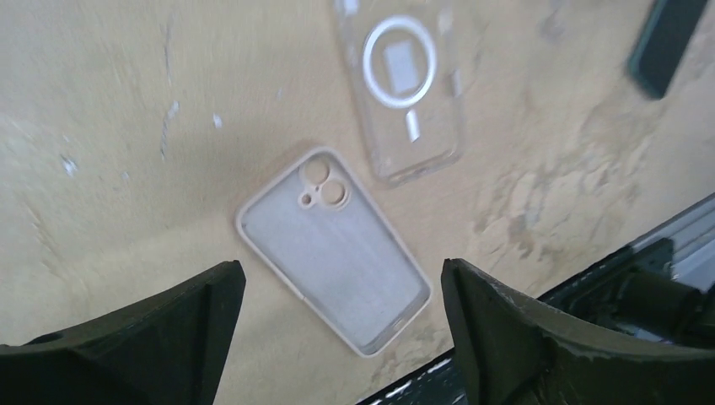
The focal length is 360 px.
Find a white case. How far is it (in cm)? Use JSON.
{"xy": [331, 248], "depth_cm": 24.4}
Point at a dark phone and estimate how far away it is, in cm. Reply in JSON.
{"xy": [671, 24], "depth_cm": 35.6}
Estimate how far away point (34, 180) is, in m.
0.166
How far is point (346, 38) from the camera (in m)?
0.218
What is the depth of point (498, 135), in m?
0.291
